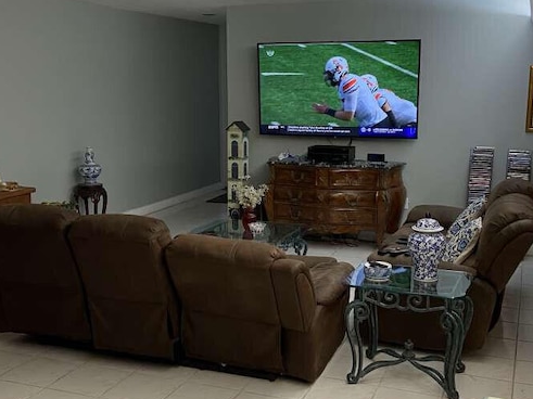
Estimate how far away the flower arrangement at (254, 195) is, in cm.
557.0
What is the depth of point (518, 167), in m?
6.41
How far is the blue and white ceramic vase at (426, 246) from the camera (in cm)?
371.7
